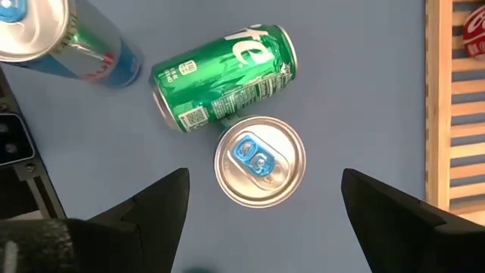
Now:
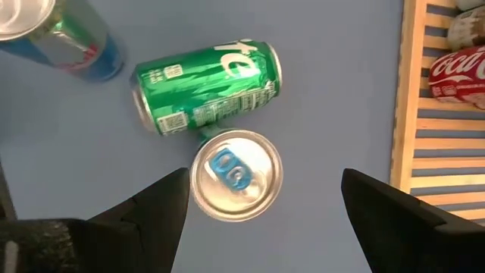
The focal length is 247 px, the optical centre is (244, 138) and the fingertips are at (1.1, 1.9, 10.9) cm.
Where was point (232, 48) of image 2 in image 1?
[242, 36]
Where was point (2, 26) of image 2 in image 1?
[27, 46]
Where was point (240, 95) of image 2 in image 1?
[256, 82]
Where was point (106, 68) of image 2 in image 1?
[125, 74]
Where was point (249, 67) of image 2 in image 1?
[262, 53]
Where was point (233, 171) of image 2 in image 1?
[255, 158]
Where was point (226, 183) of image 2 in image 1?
[249, 170]
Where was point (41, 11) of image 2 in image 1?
[57, 27]
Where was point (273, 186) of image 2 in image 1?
[297, 171]
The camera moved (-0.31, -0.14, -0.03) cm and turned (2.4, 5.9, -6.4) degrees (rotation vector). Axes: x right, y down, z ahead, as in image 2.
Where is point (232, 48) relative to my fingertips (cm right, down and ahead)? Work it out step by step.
Match in image 1: (242, 36)
Lens distortion: small
With the camera's turn undone = (242, 36) rotated by (-2.4, -5.9, 6.4) degrees = (227, 47)
Disparity in x = 227 - 232 = -5 px, too small to triangulate
Depth by eye ≈ 19.7 cm
Right of the camera = (x - centre x) × depth / focal length = (232 - 244) × 19.7 / 247 = -1.0 cm
Down from the camera = (y - centre y) × depth / focal length = (48 - 138) × 19.7 / 247 = -7.2 cm
Offset = (right, down, depth) - fingertips = (-1.0, -7.2, 19.7) - (1.1, 1.9, 10.9) = (-2.1, -9.1, 8.8) cm
Is that point where the fingertips would close? no
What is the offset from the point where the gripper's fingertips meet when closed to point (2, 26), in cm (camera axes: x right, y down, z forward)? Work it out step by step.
Match in image 1: (27, 46)
Lens distortion: small
With the camera's turn undone = (27, 46) rotated by (-2.4, -5.9, 6.4) degrees = (-5, 22)
Disparity in x = -5 - 2 = -7 px, too small to triangulate
Depth by eye ≈ 9.8 cm
Right of the camera = (x - centre x) × depth / focal length = (2 - 244) × 9.8 / 247 = -9.6 cm
Down from the camera = (y - centre y) × depth / focal length = (26 - 138) × 9.8 / 247 = -4.4 cm
Offset = (right, down, depth) - fingertips = (-9.6, -4.4, 9.8) - (1.1, 1.9, 10.9) = (-10.7, -6.3, -1.1) cm
Is that point where the fingertips would close? no
